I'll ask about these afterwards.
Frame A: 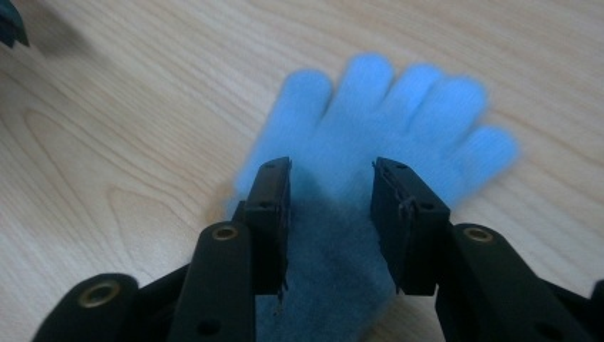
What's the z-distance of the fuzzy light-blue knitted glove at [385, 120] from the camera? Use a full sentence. The fuzzy light-blue knitted glove at [385, 120] lies at roughly 4.2 inches from the camera.
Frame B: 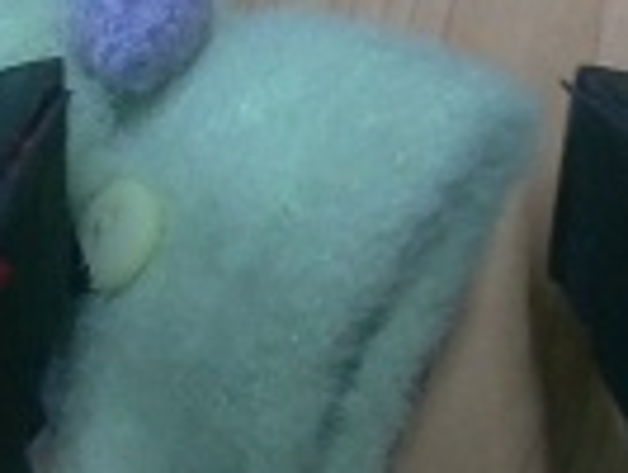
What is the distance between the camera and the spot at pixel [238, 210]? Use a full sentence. The spot at pixel [238, 210] appears at a camera distance of 4.0 inches.
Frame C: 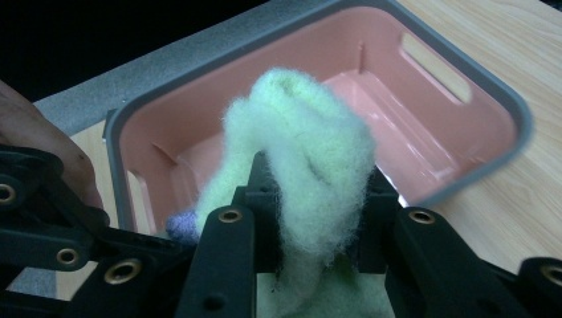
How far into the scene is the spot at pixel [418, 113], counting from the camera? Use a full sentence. From the lens, the spot at pixel [418, 113] is about 10.8 inches away.
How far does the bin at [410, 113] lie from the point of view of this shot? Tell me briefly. The depth of the bin at [410, 113] is 11.2 inches.
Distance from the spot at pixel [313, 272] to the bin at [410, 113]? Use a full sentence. Measured in 3D, the distance from the bin at [410, 113] to the spot at pixel [313, 272] is 9.7 inches.
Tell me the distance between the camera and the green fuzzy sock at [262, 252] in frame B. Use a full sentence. The camera sees the green fuzzy sock at [262, 252] in frame B at a depth of 4.1 inches.
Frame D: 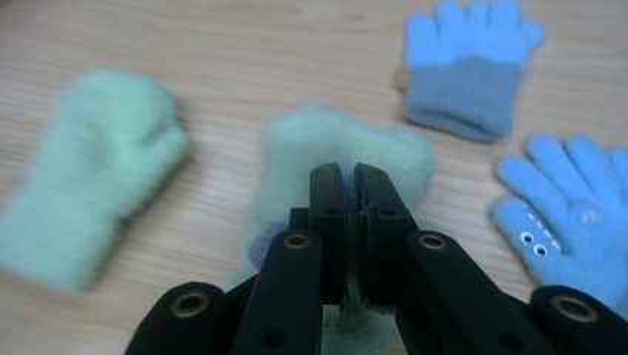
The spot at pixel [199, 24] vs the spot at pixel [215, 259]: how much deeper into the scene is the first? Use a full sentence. The depth gap between the spot at pixel [215, 259] and the farther spot at pixel [199, 24] is 3.5 inches.
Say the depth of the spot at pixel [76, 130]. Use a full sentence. From where the picture was taken, the spot at pixel [76, 130] is about 6.2 inches away.
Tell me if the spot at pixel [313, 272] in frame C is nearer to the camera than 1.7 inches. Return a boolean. False
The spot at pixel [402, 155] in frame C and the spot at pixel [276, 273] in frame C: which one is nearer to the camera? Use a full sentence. Checking the spot at pixel [402, 155] in frame C against the spot at pixel [276, 273] in frame C, the one with less depth is the spot at pixel [276, 273] in frame C.
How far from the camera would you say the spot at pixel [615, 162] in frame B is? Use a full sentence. The spot at pixel [615, 162] in frame B has a depth from the camera of 3.5 inches.
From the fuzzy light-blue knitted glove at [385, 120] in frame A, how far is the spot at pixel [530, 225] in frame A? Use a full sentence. The distance of the fuzzy light-blue knitted glove at [385, 120] in frame A from the spot at pixel [530, 225] in frame A is about 2.6 inches.
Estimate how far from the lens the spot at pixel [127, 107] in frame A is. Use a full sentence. The camera depth at the spot at pixel [127, 107] in frame A is 5.3 inches.
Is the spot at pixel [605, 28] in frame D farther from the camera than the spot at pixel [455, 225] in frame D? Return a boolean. True
